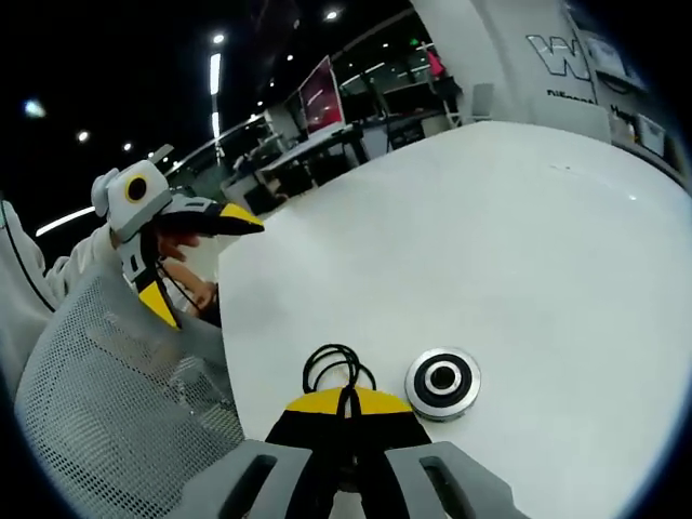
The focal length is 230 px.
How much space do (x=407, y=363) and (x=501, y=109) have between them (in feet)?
7.077

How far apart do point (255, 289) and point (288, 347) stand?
0.405ft

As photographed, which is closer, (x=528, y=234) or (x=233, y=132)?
(x=528, y=234)

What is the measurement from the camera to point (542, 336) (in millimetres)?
105

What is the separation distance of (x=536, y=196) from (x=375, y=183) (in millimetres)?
284

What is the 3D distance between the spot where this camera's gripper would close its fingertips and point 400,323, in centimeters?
5.6

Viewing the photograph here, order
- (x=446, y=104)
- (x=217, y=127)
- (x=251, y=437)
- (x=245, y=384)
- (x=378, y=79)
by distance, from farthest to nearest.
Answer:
(x=217, y=127)
(x=378, y=79)
(x=446, y=104)
(x=245, y=384)
(x=251, y=437)

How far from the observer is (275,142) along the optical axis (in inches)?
120.89

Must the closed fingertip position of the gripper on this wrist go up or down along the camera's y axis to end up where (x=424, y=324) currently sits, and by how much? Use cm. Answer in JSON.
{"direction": "up", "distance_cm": 2.5}

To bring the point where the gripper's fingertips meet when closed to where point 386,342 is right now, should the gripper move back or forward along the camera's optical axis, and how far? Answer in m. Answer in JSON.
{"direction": "forward", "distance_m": 0.030}

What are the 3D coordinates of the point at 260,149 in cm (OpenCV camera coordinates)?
(-131.9, -182.7, 284.3)

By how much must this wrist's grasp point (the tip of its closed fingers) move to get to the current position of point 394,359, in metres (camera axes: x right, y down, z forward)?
(0.026, -0.004, 0.017)

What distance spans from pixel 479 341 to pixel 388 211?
0.704 feet

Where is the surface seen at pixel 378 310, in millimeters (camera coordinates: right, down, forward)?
(23, 30, 179)

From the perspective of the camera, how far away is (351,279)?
22.0cm

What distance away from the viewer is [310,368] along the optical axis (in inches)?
6.34

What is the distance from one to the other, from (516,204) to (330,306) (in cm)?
24.0

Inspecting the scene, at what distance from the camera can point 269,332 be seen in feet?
0.681

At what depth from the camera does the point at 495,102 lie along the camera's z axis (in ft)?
3.959

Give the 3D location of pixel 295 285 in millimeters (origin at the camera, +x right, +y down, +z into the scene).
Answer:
(-59, 14, 248)

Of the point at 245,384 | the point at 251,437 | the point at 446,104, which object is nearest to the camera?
the point at 251,437

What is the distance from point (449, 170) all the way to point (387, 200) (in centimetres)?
13.5

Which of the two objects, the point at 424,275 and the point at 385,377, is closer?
the point at 385,377

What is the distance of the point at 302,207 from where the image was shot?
0.463 metres

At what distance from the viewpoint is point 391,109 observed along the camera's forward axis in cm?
232.1

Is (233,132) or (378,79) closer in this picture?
(378,79)

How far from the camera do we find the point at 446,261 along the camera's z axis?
0.191 meters
